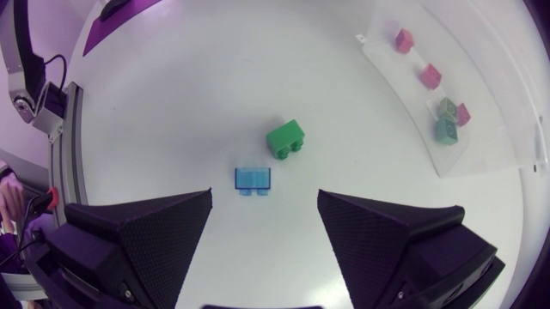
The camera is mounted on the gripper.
Query: How wide does the green brick at pixel x=286, y=140 measure? Roughly is fine.
Result: ~35 millimeters
Query: Camera-to-translucent blue brick at pixel x=254, y=178 range? Roughly is fine.
Result: ~170 millimeters
Query: The translucent blue brick at pixel x=254, y=178 and the green brick at pixel x=286, y=140: distance? Roughly is fine.
Result: ~45 millimeters
